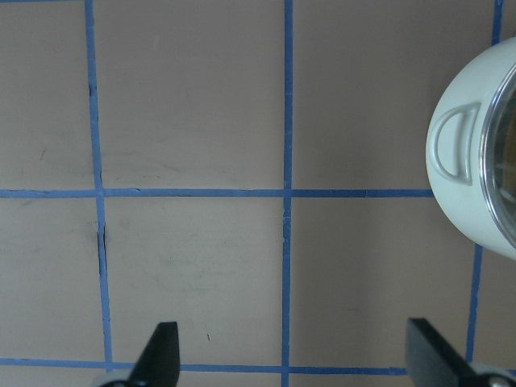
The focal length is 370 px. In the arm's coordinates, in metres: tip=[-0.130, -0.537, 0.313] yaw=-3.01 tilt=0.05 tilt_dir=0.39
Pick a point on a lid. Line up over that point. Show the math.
Lid: pixel (498, 131)
Spot straight below the gripper: (282, 211)
Offset right in the image ≈ 0.183 m
Offset up in the image ≈ 0.090 m
Image right, in the arm's axes = (cos(yaw), sin(yaw)) = (cos(-3.01), sin(-3.01)) = (-0.991, -0.131)
Image up, in the arm's axes = (-sin(yaw), cos(yaw)) = (0.131, -0.991)
Move = offset right × image right + offset up × image up = 0.183 × (-0.991, -0.131) + 0.090 × (0.131, -0.991) = (-0.170, -0.113) m
Target = tip + move = (-0.130, -0.537) + (-0.170, -0.113) = (-0.300, -0.650) m
Distance to move = √((-0.170)² + (-0.113)²) = 0.204 m
Lined up to begin with (within 0.02 m)? 0.204 ≥ 0.02, so no
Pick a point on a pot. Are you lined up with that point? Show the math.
Pot: pixel (472, 132)
Spot straight below the gripper: (282, 211)
Offset right in the image ≈ 0.166 m
Offset up in the image ≈ 0.089 m
Image right, in the arm's axes = (cos(yaw), sin(yaw)) = (cos(-3.01), sin(-3.01)) = (-0.991, -0.131)
Image up, in the arm's axes = (-sin(yaw), cos(yaw)) = (0.131, -0.991)
Move = offset right × image right + offset up × image up = 0.166 × (-0.991, -0.131) + 0.089 × (0.131, -0.991) = (-0.153, -0.110) m
Target = tip + move = (-0.130, -0.537) + (-0.153, -0.110) = (-0.283, -0.647) m
Distance to move = √((-0.153)² + (-0.110)²) = 0.188 m
Lined up (within 0.02 m)? 0.188 ≥ 0.02, so no
